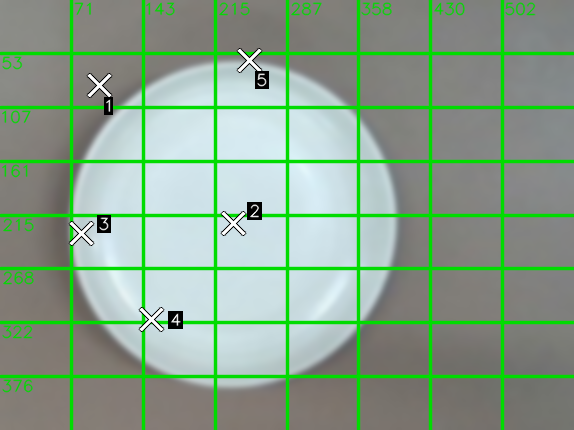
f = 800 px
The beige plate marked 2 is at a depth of 50.4 cm.
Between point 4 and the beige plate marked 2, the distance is 8.0 cm.
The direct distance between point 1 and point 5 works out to 9.4 cm.
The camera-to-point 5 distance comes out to 50.3 cm.
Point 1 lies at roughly 49.0 cm from the camera.
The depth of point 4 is 49.7 cm.
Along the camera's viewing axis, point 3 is 47.6 cm out.
